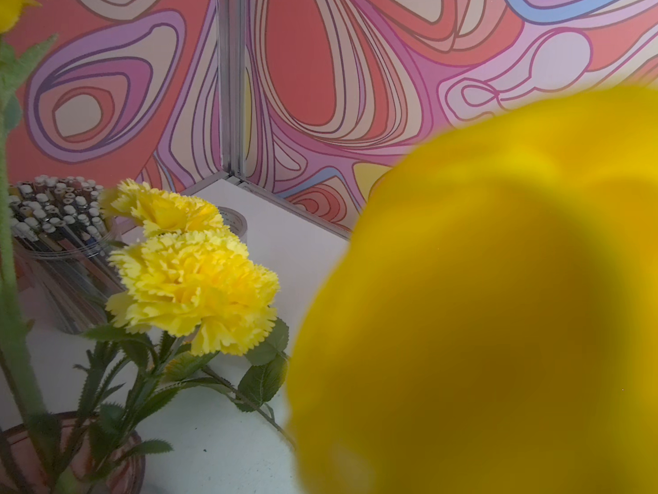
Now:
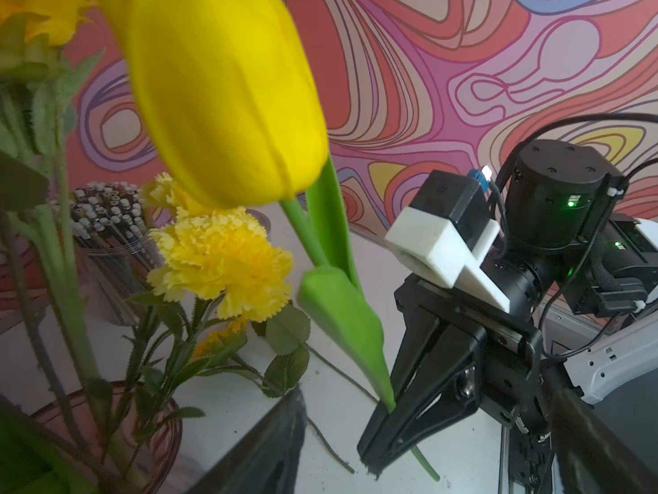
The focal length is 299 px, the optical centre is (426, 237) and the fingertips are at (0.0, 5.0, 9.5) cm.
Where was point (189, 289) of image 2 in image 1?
[157, 324]
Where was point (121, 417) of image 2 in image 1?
[71, 453]
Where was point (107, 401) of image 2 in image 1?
[54, 437]
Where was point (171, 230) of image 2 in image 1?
[137, 252]
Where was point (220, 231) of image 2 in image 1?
[196, 253]
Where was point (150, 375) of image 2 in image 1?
[107, 411]
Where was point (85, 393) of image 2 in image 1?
[27, 429]
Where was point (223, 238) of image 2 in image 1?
[198, 262]
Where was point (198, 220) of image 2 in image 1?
[169, 237]
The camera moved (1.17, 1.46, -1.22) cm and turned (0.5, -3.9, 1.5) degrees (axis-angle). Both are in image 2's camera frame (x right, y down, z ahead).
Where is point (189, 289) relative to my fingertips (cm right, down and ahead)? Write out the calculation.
In image 1: (157, 324)
Lens distortion: small
Corrected for the turn = (157, 324) rotated by (-0.5, 3.9, -1.5) degrees = (193, 328)
Disparity in y = 328 - 289 = 39 px
Pixels from centre = 328 - 237 = 91 px
Depth = (focal length * move down - pixels from centre * move ahead) / disparity = (299 * 1.46 - 91 * (-1.22)) / 39 = (436.54 - (-111.02)) / 39 = 547.56 / 39 = 14.0 cm
Right of the camera ~ -11.1 cm
Down from the camera ~ 2.3 cm
From the fingertips = (right, down, depth) - fingertips = (-11.1, 2.3, 14.0) - (0.0, 5.0, 9.5) = (-11.1, -2.7, 4.5) cm
Would closing now pinch that exact spot? no
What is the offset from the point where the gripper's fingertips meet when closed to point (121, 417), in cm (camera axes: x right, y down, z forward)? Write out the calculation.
In image 1: (71, 453)
Lens distortion: small
Corrected for the turn = (71, 453) rotated by (-0.5, 3.9, -1.5) degrees = (120, 449)
Disparity in y = 449 - 417 = 32 px
Pixels from centre = 449 - 237 = 212 px
Depth = (focal length * move down - pixels from centre * move ahead) / disparity = (299 * 1.46 - 212 * (-1.22)) / 32 = (436.54 - (-258.64)) / 32 = 695.18 / 32 = 21.7 cm
Right of the camera ~ -22.2 cm
Down from the camera ~ 12.2 cm
From the fingertips = (right, down, depth) - fingertips = (-22.2, 12.2, 21.7) - (0.0, 5.0, 9.5) = (-22.2, 7.2, 12.2) cm
Would closing now pinch that exact spot? no
